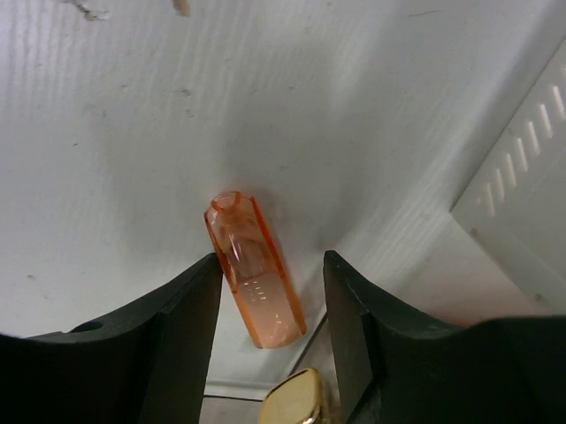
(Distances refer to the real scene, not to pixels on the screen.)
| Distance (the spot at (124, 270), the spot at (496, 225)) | 14.9 cm |
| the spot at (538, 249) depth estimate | 11.0 cm |
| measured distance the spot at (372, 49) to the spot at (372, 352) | 9.2 cm |
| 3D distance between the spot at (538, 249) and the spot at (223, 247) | 10.7 cm |
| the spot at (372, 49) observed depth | 11.1 cm |
